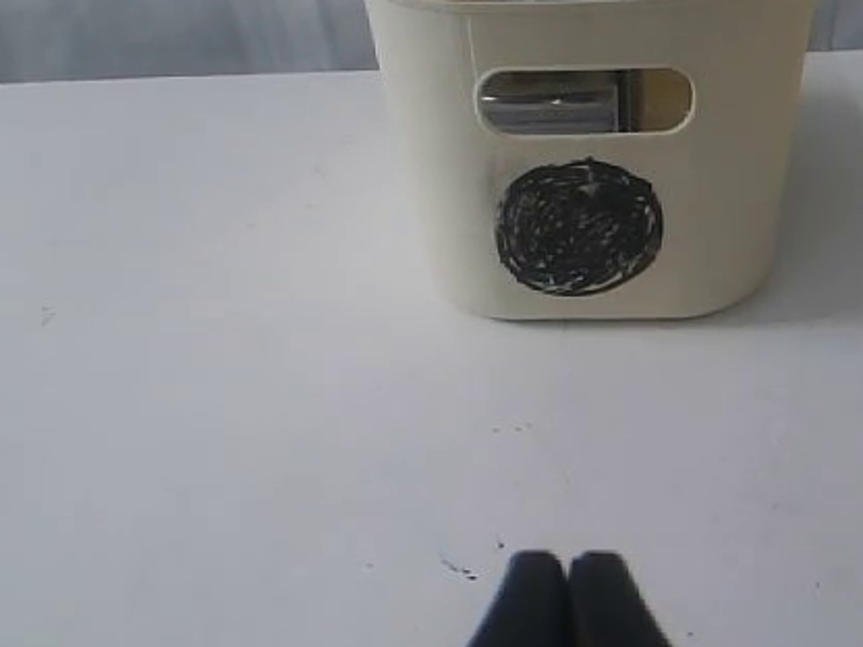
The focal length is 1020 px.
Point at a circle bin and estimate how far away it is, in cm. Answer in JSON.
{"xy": [631, 208], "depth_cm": 40.0}
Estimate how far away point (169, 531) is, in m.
0.35
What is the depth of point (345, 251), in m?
0.51
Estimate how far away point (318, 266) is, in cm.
49.5
